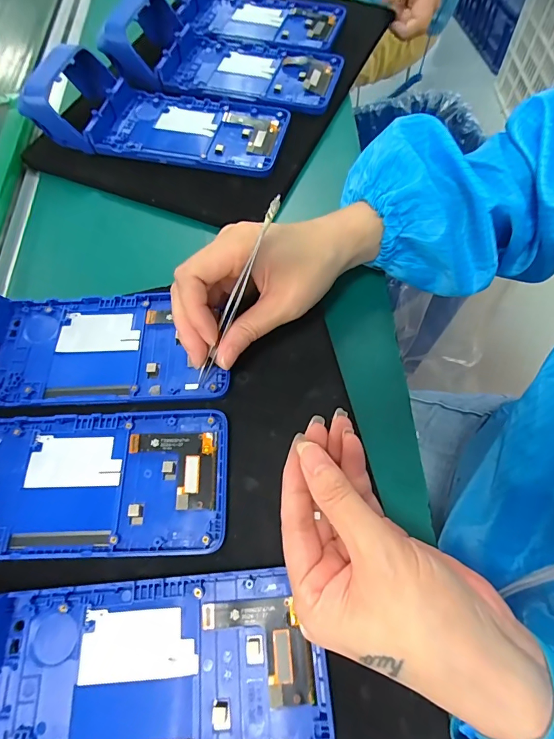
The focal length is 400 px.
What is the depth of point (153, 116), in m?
0.32
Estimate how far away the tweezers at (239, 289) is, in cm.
22.5
